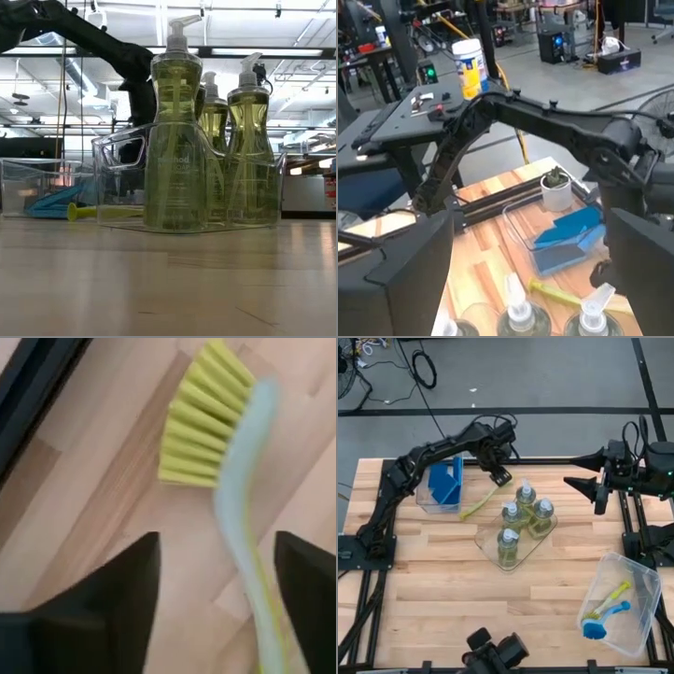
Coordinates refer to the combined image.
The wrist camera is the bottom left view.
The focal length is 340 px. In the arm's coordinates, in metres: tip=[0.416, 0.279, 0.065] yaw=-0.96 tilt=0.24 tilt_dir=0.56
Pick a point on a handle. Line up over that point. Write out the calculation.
Handle: at (244, 540)
Spot straight below the gripper: (207, 511)
Gap right in the picture ≈ 0.019 m
Gap up in the picture ≈ -0.016 m
Picture right, in the arm's axes = (cos(yaw), sin(yaw)) = (cos(-0.96), sin(-0.96)) = (0.574, -0.819)
Picture up, in the arm's axes = (-sin(yaw), cos(yaw)) = (0.819, 0.574)
Move = gap right · picture right + gap up · picture up = 0.019 · (0.574, -0.819) + (-0.016) · (0.819, 0.574) = (-0.002, -0.025) m
Target = tip + move = (0.416, 0.279) + (-0.002, -0.025) = (0.414, 0.254) m
Length of the move = √((-0.002)² + (-0.025)²) = 0.025 m
Lined up before moving (within 0.02 m)? 0.025 ≥ 0.02, so no
